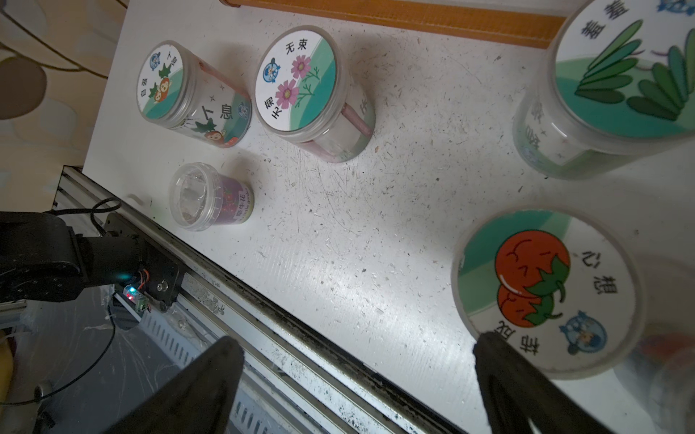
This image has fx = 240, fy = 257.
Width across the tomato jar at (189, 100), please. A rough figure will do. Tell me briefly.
Looks like 3 inches.

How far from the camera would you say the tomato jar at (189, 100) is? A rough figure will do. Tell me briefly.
Roughly 10 inches.

